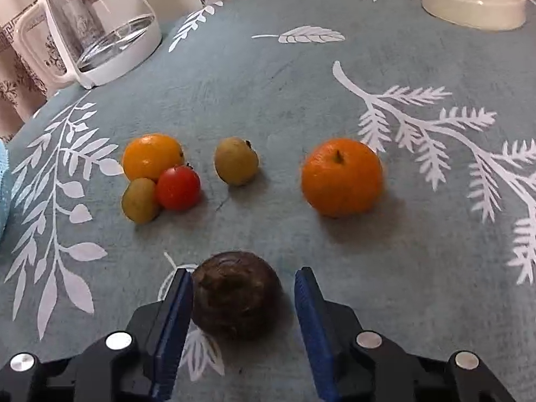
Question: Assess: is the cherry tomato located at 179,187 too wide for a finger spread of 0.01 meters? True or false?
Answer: true

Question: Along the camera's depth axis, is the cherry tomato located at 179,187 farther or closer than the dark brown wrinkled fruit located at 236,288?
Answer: farther

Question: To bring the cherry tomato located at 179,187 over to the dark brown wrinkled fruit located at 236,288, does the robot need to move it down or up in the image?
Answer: down

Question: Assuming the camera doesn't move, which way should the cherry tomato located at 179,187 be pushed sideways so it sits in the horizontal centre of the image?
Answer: right

